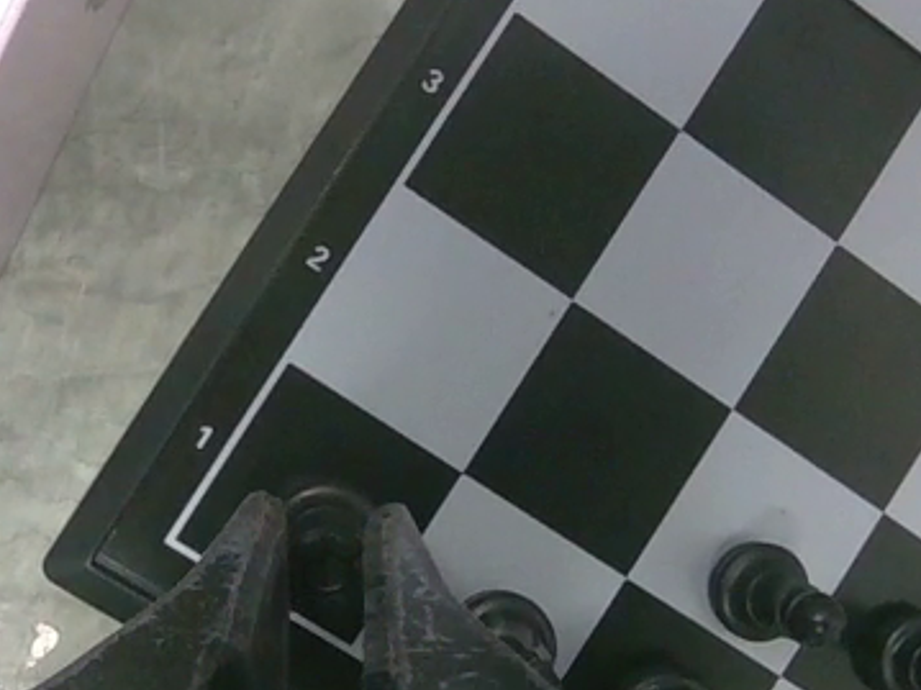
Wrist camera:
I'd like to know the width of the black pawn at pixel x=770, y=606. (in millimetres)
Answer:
about 19 mm
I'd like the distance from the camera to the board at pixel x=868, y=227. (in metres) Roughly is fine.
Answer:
about 0.18 m
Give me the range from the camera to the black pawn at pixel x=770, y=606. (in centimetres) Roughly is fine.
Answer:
about 17 cm
